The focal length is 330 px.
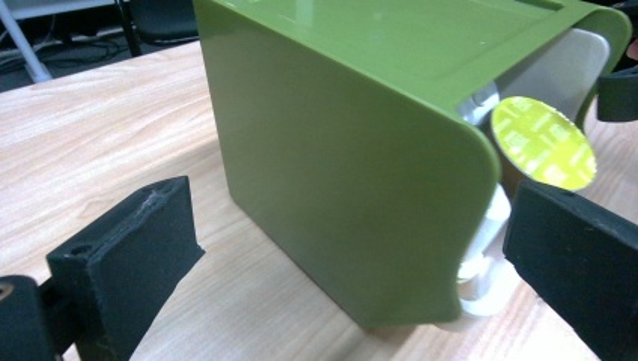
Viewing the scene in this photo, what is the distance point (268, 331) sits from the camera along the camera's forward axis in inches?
6.39

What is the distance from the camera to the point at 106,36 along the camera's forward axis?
5.730 feet

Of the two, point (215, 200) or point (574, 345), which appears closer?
point (574, 345)

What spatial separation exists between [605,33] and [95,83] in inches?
15.19

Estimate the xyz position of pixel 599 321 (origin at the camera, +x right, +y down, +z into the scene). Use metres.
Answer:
(0.054, 0.027, 0.062)

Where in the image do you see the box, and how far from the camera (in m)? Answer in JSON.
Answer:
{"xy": [339, 164], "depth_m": 0.113}

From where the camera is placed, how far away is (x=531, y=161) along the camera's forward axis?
0.14 m

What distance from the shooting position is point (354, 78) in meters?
0.09

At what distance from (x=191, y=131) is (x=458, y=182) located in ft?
0.79

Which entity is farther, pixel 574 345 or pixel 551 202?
pixel 574 345

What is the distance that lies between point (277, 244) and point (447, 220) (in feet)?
0.42

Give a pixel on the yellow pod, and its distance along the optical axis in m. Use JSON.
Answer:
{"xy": [543, 142], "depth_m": 0.148}

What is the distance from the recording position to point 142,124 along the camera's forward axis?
10.76 inches

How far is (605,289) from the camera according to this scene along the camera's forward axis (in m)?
0.06

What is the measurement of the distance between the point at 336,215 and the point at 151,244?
0.07 meters

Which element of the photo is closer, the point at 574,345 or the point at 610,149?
the point at 574,345

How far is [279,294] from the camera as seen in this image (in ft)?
0.58

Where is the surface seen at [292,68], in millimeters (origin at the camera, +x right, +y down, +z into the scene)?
(-9, -37, 108)

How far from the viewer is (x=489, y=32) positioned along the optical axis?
124mm
